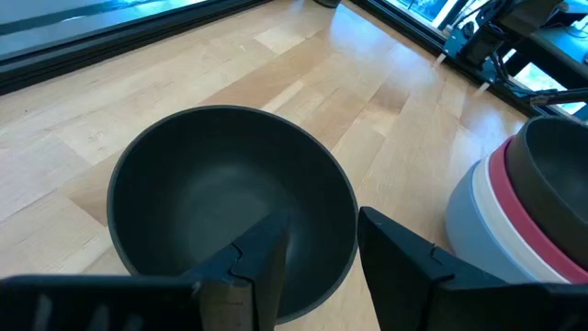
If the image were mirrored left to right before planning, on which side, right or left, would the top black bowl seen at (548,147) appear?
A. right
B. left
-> B
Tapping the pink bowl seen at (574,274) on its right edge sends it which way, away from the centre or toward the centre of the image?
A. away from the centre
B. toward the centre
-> B
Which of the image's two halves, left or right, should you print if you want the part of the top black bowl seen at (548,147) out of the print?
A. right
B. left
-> B
